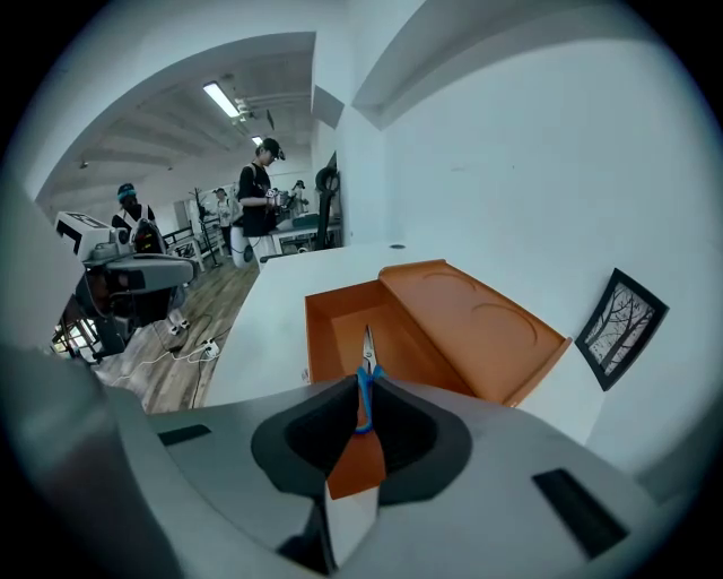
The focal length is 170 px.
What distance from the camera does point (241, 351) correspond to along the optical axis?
0.244 m

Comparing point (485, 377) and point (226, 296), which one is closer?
point (485, 377)

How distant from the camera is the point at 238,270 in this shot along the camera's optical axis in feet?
9.636

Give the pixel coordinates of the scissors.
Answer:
(366, 360)

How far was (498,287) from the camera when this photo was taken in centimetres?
39.5

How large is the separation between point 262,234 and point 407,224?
4.690 ft

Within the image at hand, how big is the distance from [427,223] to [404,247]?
137 mm

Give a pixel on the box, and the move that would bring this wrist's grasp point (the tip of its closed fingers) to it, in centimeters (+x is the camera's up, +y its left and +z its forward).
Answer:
(333, 327), offset (-1.0, 4.3, 17.8)

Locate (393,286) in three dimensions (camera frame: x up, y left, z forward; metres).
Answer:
(0.006, -0.049, 0.268)

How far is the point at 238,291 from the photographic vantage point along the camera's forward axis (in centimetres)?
220.9

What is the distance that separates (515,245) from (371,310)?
15.27 inches

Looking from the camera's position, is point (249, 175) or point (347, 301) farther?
point (249, 175)

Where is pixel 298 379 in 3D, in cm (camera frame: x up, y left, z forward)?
(-12.0, 8.6, 20.6)

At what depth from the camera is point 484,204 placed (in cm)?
38.4

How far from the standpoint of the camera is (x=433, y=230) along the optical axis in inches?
24.53

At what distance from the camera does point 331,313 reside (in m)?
0.297

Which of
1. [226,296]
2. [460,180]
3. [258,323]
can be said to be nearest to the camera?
[258,323]

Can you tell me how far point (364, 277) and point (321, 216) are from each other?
96.4 centimetres

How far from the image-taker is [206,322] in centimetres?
156.9
